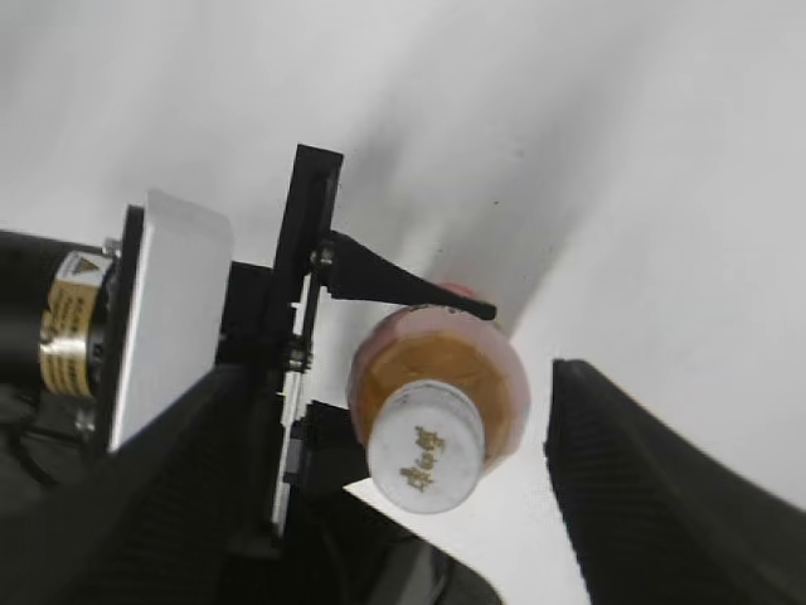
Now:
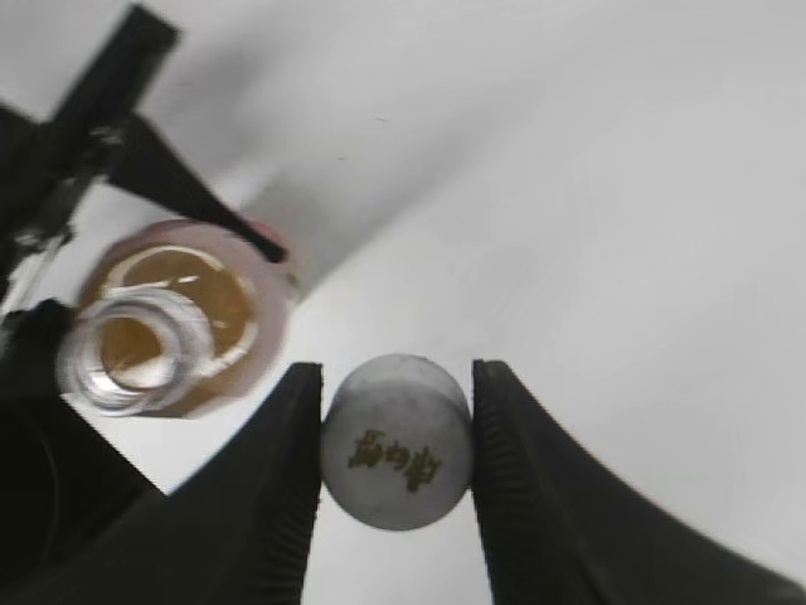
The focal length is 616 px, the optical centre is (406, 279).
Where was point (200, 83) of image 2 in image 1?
[356, 179]
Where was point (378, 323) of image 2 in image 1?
[578, 348]
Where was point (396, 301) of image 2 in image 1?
[589, 322]
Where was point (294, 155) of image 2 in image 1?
[453, 214]
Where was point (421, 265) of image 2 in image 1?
[604, 280]
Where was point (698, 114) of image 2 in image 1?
out of view
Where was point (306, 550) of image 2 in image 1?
on the gripper
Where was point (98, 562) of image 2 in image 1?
on the gripper
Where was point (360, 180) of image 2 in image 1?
[521, 218]
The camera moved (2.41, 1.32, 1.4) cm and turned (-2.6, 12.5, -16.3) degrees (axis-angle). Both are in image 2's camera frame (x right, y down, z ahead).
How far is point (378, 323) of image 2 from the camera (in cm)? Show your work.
In image 1: (578, 348)
Lens distortion: small
With the camera's turn undone = (578, 348) rotated by (2.6, -12.5, 16.3) degrees = (419, 343)
Shift in x = 419 − 378 = 41 px
Pixels from centre = 419 − 406 = 13 px
Depth = (focal length × move right − pixels from centre × move ahead) ÷ shift = (616 × 2.41 − 13 × 1.4) ÷ 41 = (1484.56 − 18.2) ÷ 41 = 1466.36 ÷ 41 = 35.8 cm
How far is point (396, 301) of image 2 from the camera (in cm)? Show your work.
In image 1: (589, 322)
Lens distortion: small
With the camera's turn undone = (589, 322) rotated by (2.6, -12.5, 16.3) degrees = (436, 322)
Shift in x = 436 − 396 = 40 px
Pixels from centre = 436 − 406 = 30 px
Depth = (focal length × move right − pixels from centre × move ahead) ÷ shift = (616 × 2.41 − 30 × 1.4) ÷ 40 = (1484.56 − 42) ÷ 40 = 1442.56 ÷ 40 = 36.1 cm
